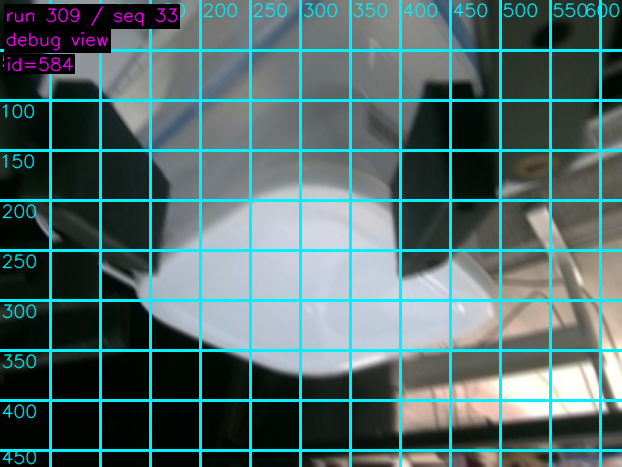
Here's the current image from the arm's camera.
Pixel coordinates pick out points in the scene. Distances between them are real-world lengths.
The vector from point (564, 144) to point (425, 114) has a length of 2.6 cm.
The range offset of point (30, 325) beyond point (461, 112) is 9.4 cm.
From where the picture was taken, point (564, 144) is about 6.7 cm away.
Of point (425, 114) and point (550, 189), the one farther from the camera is point (550, 189).
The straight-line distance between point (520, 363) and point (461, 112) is 162.8 cm.
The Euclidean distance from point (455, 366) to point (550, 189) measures 73.4 cm.
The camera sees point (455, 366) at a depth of 161.3 cm.
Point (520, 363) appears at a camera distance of 147.1 cm.
